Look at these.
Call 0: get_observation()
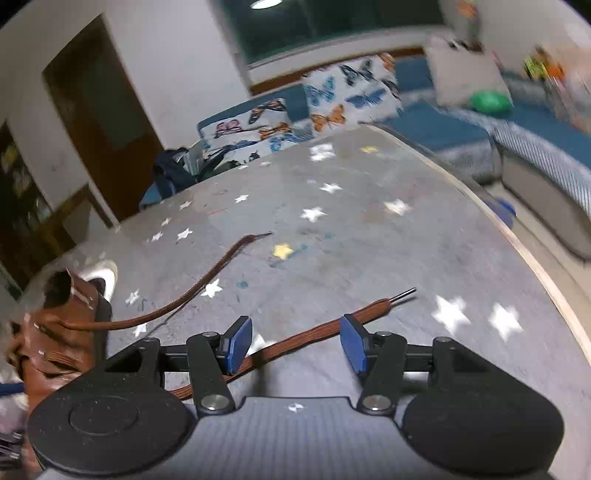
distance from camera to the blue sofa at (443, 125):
3.7 ft.
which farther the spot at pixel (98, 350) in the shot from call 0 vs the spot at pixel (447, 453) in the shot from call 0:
The spot at pixel (98, 350) in the shot from call 0.
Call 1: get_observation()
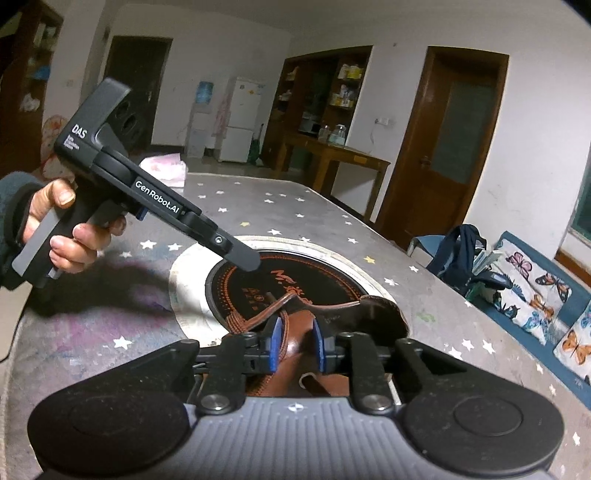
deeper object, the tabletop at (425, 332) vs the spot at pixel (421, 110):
The spot at pixel (421, 110).
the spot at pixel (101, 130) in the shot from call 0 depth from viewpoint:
6.2 ft.
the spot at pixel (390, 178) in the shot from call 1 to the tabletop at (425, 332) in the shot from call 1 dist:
7.6 ft.
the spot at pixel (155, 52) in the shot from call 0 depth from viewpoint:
4.5 ft.
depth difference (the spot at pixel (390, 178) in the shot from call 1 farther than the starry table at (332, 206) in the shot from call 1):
5.3 ft.
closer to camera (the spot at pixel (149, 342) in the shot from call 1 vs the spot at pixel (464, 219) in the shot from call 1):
The spot at pixel (149, 342) in the shot from call 1.
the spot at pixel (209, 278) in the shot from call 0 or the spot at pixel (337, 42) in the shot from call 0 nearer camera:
The spot at pixel (209, 278) in the shot from call 0.
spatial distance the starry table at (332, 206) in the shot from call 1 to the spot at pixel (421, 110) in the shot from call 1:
6.5 ft.
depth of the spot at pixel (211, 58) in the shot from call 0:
4.8 ft.
